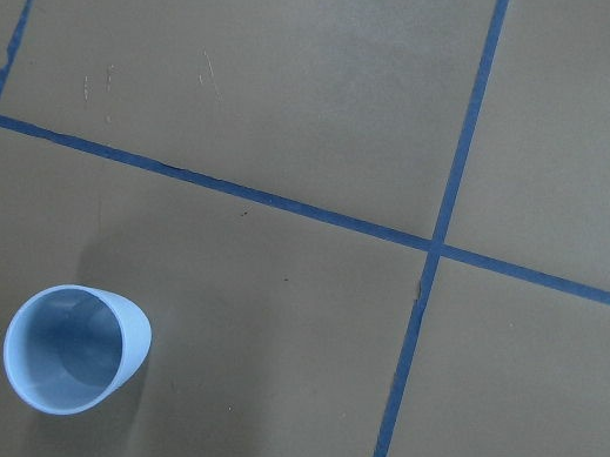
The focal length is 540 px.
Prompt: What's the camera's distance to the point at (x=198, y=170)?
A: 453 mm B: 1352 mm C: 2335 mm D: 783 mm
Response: A: 453 mm

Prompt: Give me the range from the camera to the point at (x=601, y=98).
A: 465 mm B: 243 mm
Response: A: 465 mm

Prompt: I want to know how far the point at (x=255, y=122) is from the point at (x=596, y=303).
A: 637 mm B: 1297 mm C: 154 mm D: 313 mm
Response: D: 313 mm

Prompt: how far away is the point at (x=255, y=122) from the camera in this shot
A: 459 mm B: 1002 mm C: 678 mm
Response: A: 459 mm

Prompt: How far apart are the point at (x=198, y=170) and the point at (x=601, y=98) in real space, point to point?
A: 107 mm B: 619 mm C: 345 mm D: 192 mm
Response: C: 345 mm

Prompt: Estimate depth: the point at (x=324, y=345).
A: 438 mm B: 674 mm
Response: A: 438 mm

